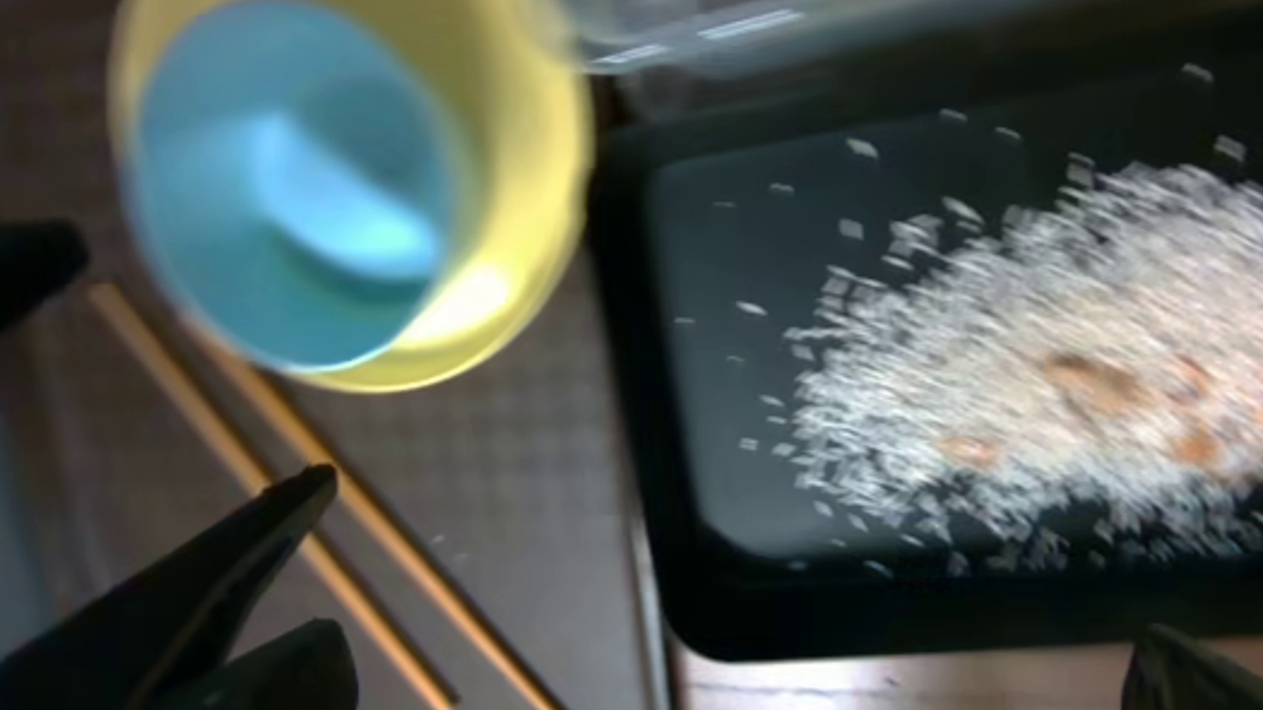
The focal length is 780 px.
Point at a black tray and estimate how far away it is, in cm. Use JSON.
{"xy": [775, 598], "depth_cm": 30.8}
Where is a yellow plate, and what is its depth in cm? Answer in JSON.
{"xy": [451, 20], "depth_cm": 27.7}
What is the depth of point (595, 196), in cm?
26.8
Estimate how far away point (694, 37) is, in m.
0.262
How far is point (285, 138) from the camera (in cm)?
29.6
